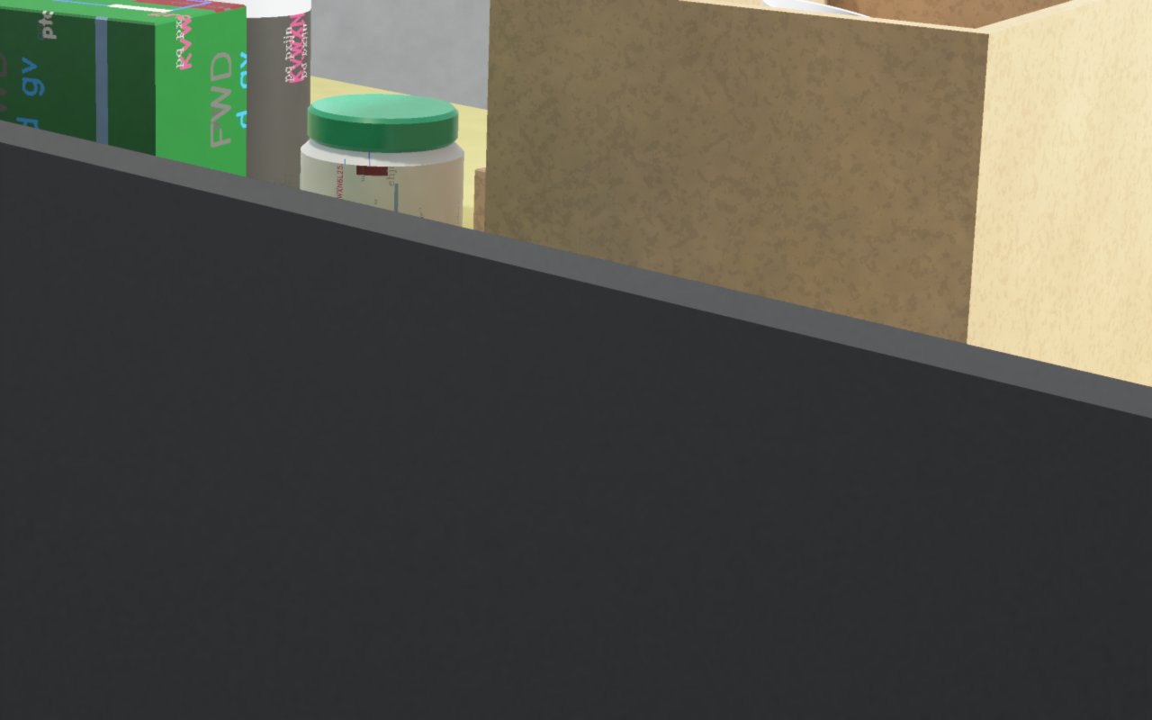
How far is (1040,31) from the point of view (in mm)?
1002

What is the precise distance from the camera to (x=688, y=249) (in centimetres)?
103.5

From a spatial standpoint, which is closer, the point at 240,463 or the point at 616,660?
the point at 616,660

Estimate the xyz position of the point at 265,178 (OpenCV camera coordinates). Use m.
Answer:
(-0.160, -0.093, 1.443)

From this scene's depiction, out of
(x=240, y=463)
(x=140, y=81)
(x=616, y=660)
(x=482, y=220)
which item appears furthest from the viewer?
(x=482, y=220)

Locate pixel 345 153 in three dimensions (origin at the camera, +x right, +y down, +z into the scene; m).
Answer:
(-0.100, -0.089, 1.212)

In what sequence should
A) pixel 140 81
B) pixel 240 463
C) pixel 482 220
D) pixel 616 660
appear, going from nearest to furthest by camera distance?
pixel 616 660 < pixel 240 463 < pixel 140 81 < pixel 482 220

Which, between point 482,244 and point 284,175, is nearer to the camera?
point 482,244

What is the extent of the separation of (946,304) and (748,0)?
0.927 ft

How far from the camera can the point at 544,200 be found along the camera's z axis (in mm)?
1062

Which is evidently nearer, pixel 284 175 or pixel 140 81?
pixel 140 81

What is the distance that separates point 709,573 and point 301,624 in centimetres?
13.9

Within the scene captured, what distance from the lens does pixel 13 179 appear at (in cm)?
75.7

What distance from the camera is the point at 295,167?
145.6 centimetres

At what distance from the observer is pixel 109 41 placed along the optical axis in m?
0.957

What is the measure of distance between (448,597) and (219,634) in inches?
3.50

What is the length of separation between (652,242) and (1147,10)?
0.742ft

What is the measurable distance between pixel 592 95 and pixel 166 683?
0.364m

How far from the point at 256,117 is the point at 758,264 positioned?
18.87 inches

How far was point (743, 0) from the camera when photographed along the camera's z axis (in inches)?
48.20

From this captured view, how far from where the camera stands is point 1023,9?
4.128 feet

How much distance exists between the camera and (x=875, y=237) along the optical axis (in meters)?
0.996

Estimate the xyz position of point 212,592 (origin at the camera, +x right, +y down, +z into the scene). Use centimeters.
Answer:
(-9.5, 6.1, 73.1)
